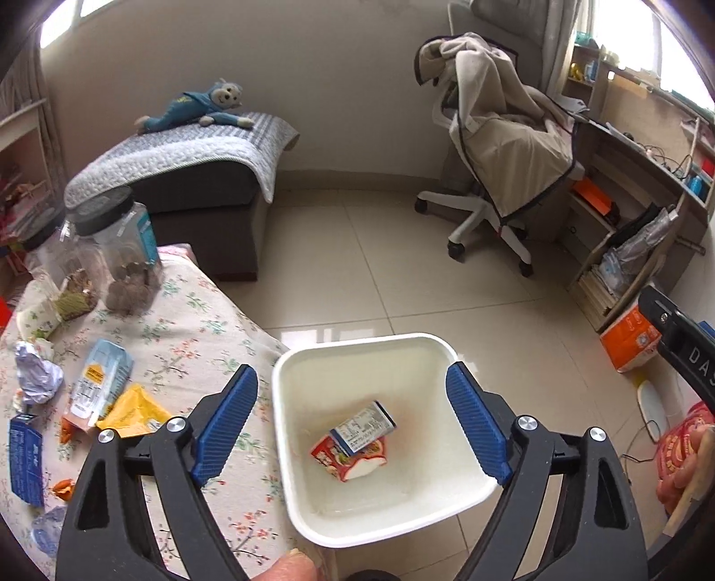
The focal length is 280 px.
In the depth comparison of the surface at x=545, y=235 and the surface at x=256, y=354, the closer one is the surface at x=256, y=354.
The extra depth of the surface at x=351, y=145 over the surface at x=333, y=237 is 151 millimetres.
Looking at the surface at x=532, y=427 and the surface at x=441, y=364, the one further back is the surface at x=441, y=364.
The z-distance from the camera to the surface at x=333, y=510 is 366 millimetres.
